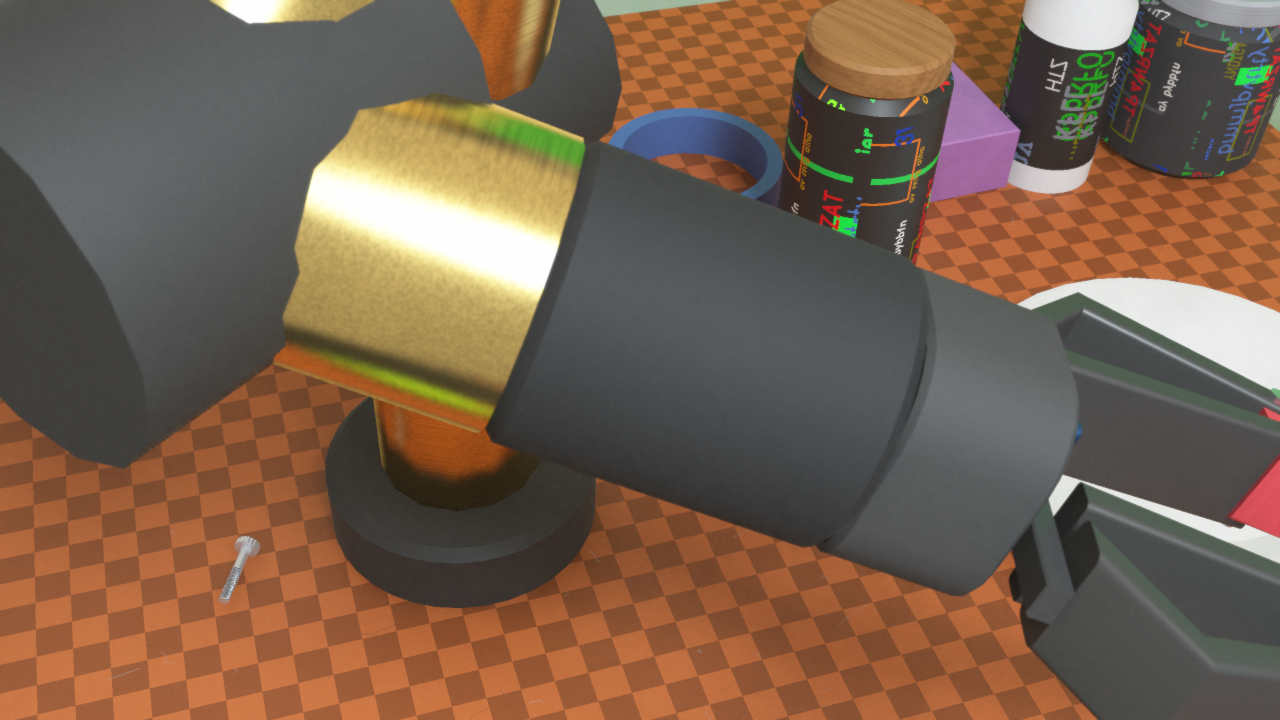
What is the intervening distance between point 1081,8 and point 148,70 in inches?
22.22

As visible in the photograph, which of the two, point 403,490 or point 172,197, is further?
point 403,490

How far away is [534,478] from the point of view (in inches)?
21.98

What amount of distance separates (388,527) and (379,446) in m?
0.034

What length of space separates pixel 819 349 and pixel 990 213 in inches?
20.38

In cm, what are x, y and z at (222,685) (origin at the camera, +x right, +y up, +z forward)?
(-15.3, -11.9, 52.5)

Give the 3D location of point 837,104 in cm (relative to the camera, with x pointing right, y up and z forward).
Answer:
(8.2, 10.5, 59.1)

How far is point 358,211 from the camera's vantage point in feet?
0.826

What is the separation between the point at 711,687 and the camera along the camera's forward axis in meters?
0.532

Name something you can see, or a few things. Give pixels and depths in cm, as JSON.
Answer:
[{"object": "bolt", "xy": [244, 552], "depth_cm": 56.2}]

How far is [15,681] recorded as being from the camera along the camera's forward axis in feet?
1.716

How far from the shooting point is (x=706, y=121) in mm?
770

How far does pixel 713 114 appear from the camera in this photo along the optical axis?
771mm

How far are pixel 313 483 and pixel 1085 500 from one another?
0.392 meters

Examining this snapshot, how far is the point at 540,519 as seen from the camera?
1.781 feet

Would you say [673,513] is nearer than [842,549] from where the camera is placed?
No

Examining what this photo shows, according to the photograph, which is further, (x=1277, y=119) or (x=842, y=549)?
(x=1277, y=119)

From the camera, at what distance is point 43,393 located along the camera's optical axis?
0.870 feet
